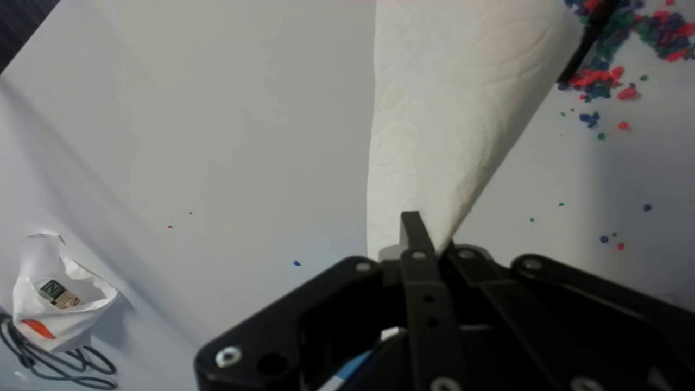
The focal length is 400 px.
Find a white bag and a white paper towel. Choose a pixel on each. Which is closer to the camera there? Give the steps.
White bag: at (51, 326), depth ≈ 71.6 cm
White paper towel: at (471, 55), depth ≈ 14.4 cm
Depths: 14.4 < 71.6
Answer: white paper towel
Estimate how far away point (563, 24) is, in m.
0.137
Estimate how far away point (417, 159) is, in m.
0.161
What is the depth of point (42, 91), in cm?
48.8
